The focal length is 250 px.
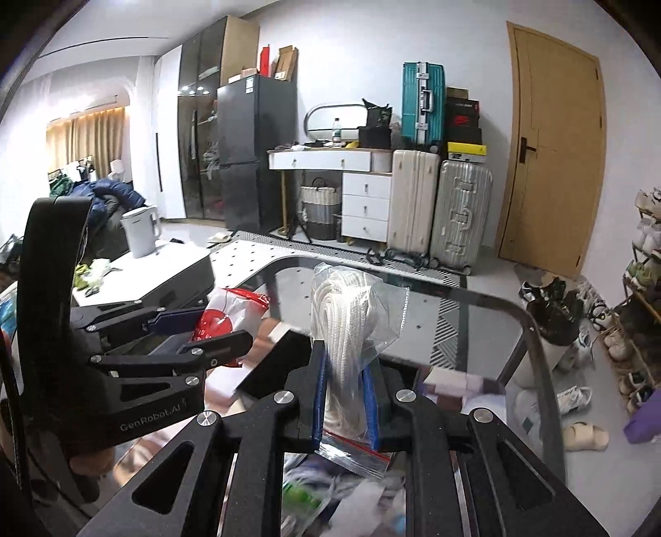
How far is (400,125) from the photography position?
1477 mm

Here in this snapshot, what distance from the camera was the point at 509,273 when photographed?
1.655 meters

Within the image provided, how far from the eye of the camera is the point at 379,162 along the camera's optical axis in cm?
152.9

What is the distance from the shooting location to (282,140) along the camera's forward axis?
1.948m

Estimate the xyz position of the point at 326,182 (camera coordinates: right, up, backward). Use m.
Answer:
(-0.141, 0.946, -2.178)

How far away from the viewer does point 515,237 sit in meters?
1.740

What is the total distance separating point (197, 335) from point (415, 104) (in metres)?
1.692

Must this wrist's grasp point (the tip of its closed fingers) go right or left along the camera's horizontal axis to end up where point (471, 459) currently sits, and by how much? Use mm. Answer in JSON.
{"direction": "right", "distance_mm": 37}

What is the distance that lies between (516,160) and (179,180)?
3387 mm

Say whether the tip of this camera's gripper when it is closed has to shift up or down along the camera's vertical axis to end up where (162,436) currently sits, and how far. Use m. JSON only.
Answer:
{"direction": "down", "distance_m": 0.158}

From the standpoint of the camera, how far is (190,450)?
2.04 inches

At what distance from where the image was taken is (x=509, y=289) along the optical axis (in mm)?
1433

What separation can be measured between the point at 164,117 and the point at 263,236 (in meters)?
2.156

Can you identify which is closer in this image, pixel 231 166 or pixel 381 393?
pixel 381 393

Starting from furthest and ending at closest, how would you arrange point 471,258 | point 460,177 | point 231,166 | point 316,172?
point 316,172, point 231,166, point 471,258, point 460,177

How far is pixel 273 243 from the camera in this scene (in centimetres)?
196.2

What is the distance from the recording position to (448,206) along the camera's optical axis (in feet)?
4.731

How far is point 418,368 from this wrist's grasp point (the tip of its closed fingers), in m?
0.175

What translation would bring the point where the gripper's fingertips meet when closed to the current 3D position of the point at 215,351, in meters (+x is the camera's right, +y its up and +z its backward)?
(-0.077, -0.003, -0.006)

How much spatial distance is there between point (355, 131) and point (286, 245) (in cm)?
102.4

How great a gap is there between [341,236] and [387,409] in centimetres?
193.8

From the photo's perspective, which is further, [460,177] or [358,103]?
[358,103]

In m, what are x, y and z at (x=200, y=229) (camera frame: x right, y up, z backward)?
(-1.514, 0.598, -2.349)

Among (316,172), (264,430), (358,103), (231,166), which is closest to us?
(264,430)

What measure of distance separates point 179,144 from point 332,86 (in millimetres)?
1825

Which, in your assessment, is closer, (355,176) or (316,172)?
(355,176)

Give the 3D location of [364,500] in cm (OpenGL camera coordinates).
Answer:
(1.8, -17.6, -15.2)
